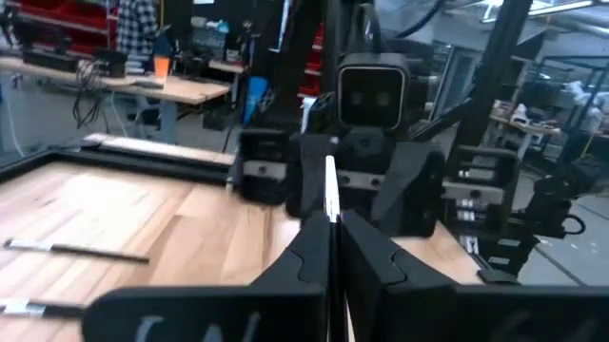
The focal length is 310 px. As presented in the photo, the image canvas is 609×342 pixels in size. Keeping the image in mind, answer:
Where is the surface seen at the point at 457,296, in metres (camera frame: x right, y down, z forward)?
(0.018, 0.015, 0.036)

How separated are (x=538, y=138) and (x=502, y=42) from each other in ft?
14.772

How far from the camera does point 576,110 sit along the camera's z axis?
3.758m

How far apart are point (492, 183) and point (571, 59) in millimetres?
5081

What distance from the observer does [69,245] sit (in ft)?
1.132

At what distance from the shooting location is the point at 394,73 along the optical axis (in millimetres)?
190

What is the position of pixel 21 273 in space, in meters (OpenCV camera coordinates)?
(-0.279, 0.097, 0.298)

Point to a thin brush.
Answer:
(330, 191)

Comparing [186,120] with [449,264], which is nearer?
[449,264]

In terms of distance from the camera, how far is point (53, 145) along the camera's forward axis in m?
0.538

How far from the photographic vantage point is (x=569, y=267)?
2209mm

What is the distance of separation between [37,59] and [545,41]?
5324 millimetres

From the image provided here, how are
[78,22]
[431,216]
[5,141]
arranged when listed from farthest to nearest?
1. [78,22]
2. [5,141]
3. [431,216]

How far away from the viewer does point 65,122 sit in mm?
2839

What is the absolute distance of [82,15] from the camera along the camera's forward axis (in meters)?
3.612

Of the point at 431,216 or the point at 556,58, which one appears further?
the point at 556,58

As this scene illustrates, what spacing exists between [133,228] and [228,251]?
0.129m

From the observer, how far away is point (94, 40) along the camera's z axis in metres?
3.718
